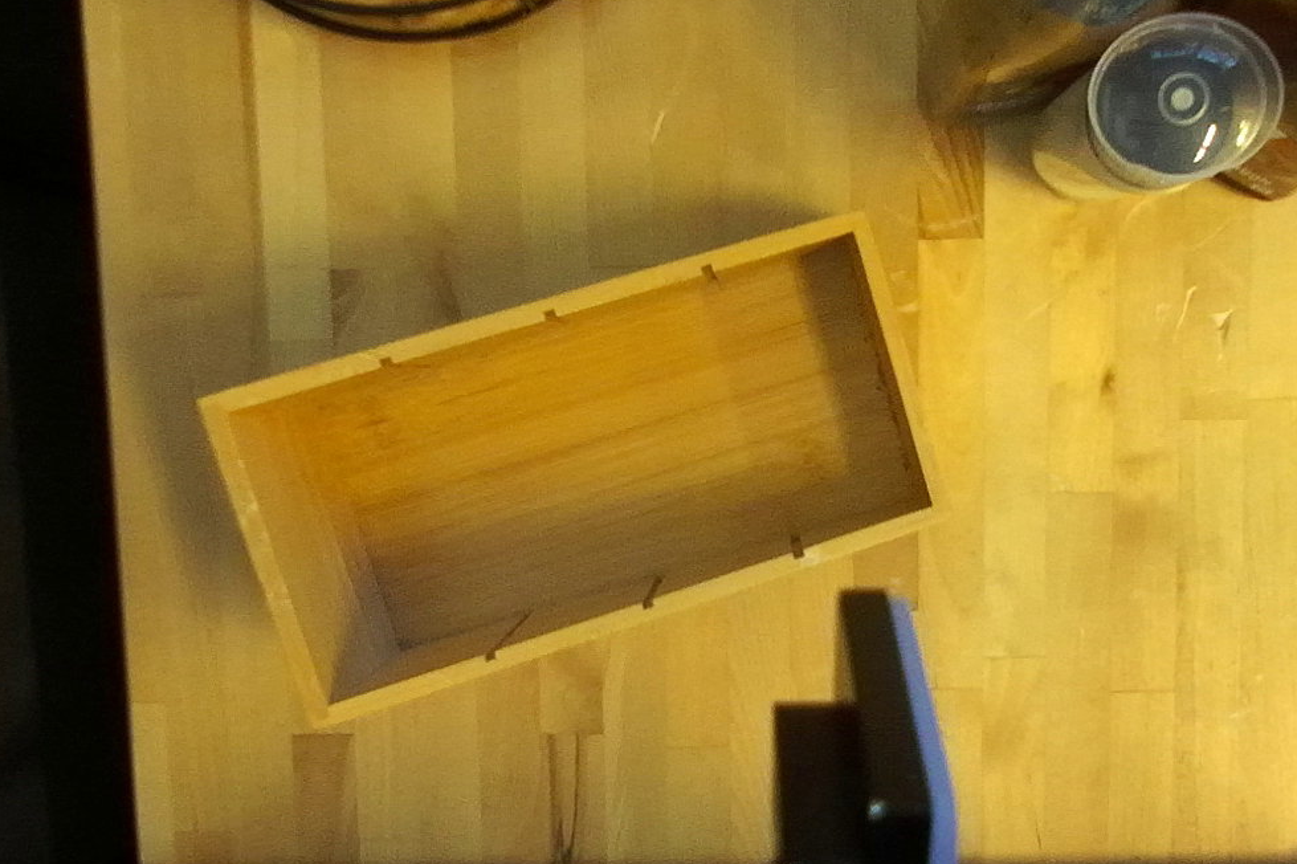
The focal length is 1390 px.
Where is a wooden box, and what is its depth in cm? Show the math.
Position in the image: (570, 437)
Opposite edges: (256, 569), (889, 352)
Apparent span = √((889 − 256)² + (569 − 352)²) = 669 px
Physical span ≈ 26.7 cm
Depth = focal length × physical span ÷ apparent span = 1390 × 26.7 ÷ 669 = 55.5 cm
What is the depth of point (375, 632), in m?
0.586
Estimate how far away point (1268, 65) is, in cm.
45.5
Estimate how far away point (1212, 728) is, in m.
0.616
